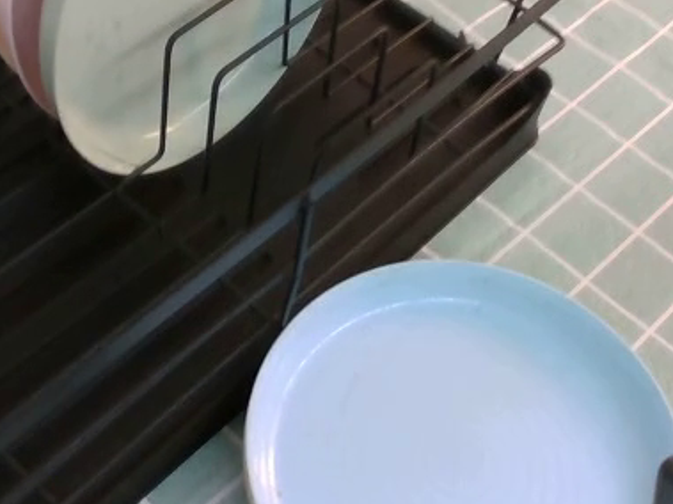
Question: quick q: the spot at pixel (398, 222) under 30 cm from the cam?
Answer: no

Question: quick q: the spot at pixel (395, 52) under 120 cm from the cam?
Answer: yes

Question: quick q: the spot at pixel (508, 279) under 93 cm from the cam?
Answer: yes

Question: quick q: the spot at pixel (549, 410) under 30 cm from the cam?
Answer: no

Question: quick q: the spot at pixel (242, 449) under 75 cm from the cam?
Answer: yes

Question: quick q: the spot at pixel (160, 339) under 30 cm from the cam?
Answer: no

